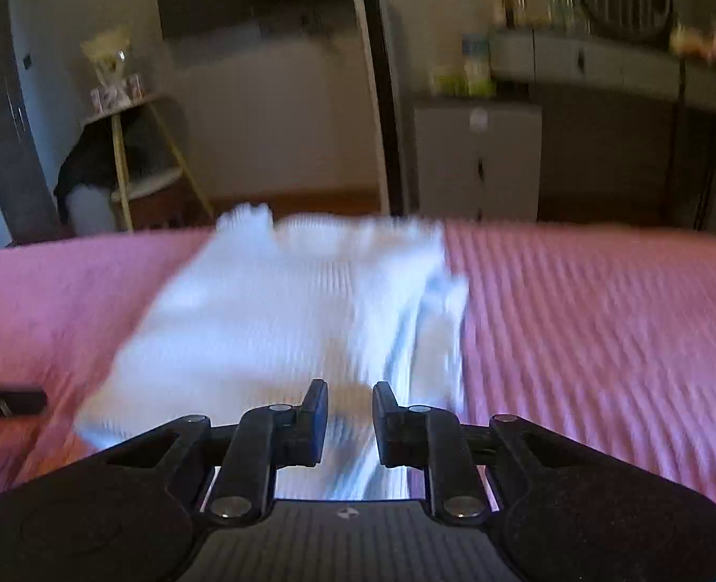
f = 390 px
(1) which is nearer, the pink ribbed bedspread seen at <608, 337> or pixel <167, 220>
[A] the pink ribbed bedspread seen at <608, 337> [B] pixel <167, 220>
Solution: [A] the pink ribbed bedspread seen at <608, 337>
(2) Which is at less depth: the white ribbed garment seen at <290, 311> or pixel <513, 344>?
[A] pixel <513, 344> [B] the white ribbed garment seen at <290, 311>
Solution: [B] the white ribbed garment seen at <290, 311>
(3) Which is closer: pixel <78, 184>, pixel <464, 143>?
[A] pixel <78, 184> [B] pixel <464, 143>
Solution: [B] pixel <464, 143>
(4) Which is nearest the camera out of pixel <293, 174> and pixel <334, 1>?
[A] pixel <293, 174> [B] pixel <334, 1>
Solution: [B] pixel <334, 1>
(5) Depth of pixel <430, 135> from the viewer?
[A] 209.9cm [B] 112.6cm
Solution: [B] 112.6cm
